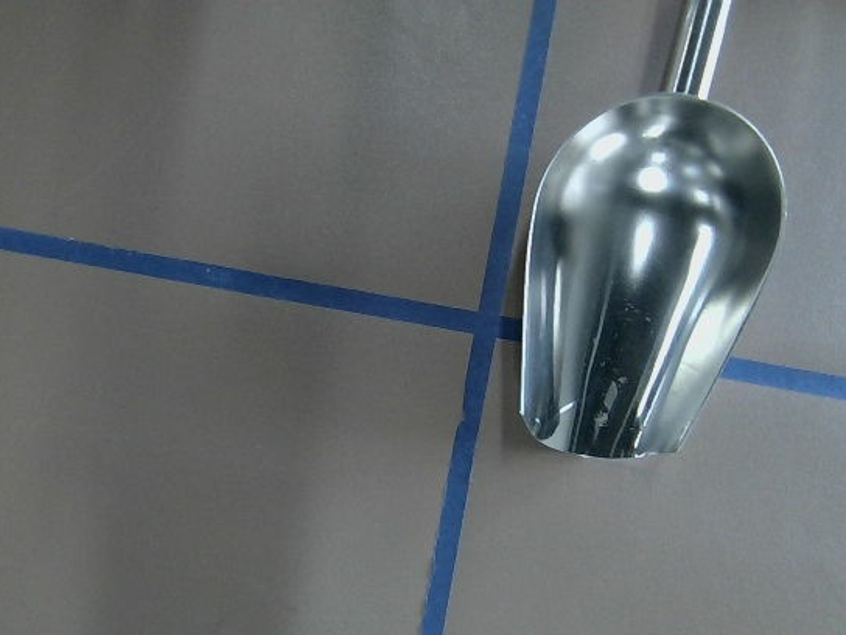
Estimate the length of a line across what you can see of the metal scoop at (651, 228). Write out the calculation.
Real size ~ 9.6 cm
Endpoints: (538, 187), (767, 271)
Size in pixels = sqrt((767 - 538)**2 + (271 - 187)**2) = 244 px
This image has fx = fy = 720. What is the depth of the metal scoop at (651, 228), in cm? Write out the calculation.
Depth = focal length * real size / size in pixels = 720 * 9.6 / 244 = 28.3 cm
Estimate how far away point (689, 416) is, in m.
0.295
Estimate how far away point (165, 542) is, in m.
0.316
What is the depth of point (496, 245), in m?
0.318
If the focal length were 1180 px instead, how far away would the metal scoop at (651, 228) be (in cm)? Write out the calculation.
Depth = focal length * real size / size in pixels = 1180 * 9.6 / 244 = 46.4 cm
